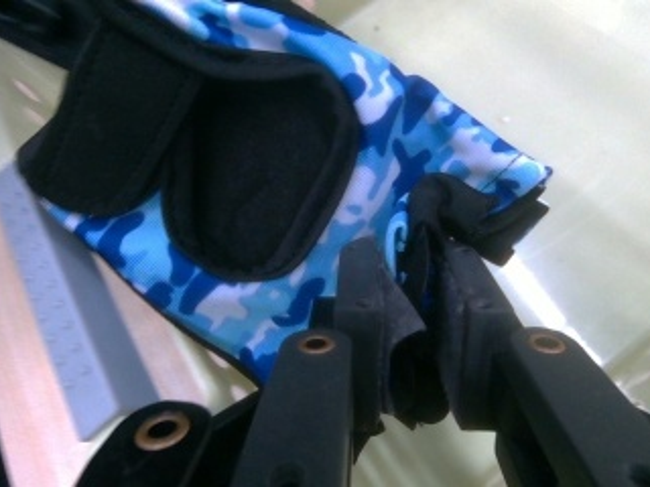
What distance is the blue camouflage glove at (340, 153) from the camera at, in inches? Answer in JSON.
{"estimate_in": 3.2}

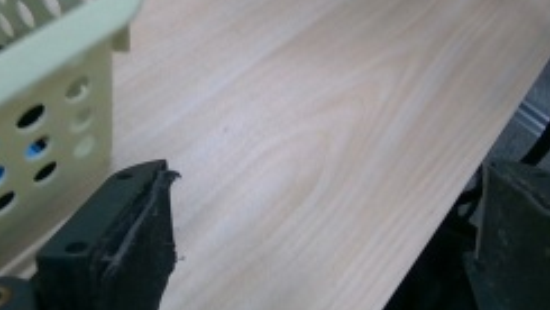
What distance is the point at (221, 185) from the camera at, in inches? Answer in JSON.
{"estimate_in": 7.5}

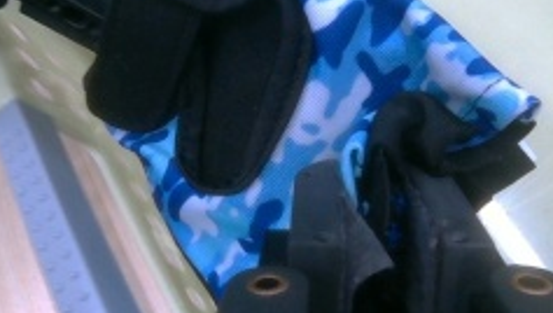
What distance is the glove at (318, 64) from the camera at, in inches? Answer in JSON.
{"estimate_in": 3.6}

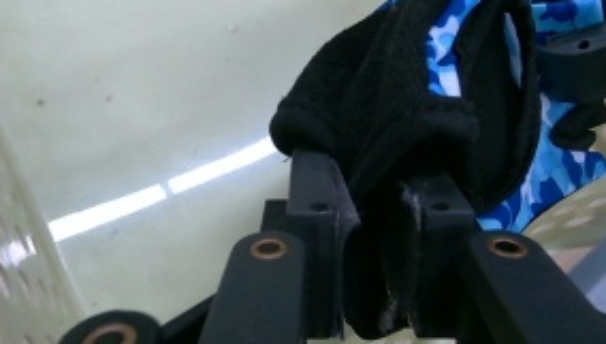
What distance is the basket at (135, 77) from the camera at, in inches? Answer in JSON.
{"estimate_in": 7.1}

